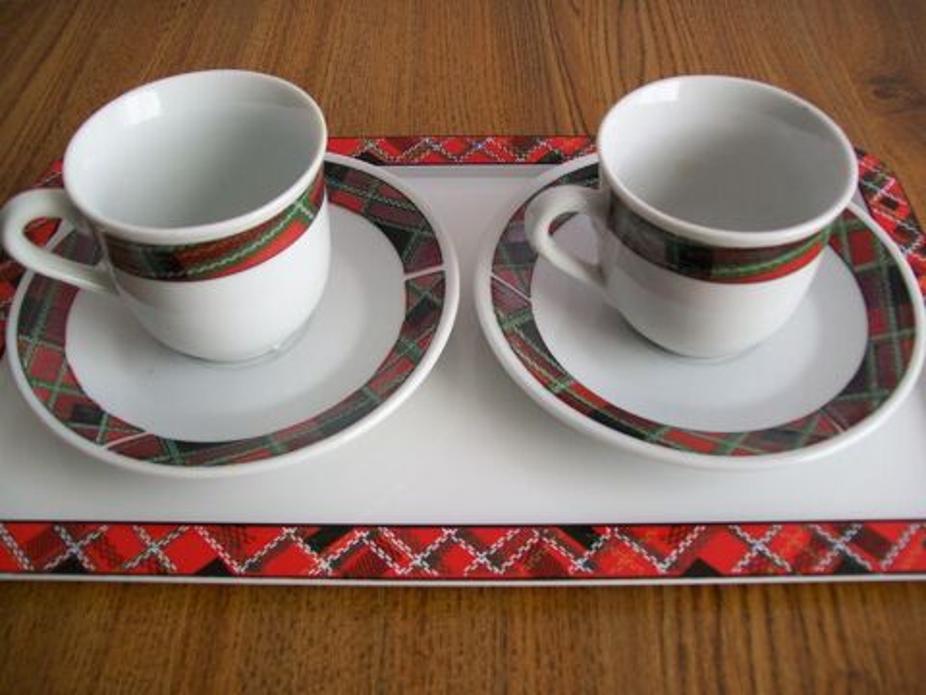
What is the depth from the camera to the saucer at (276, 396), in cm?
26.7
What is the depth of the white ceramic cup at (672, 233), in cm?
24.4
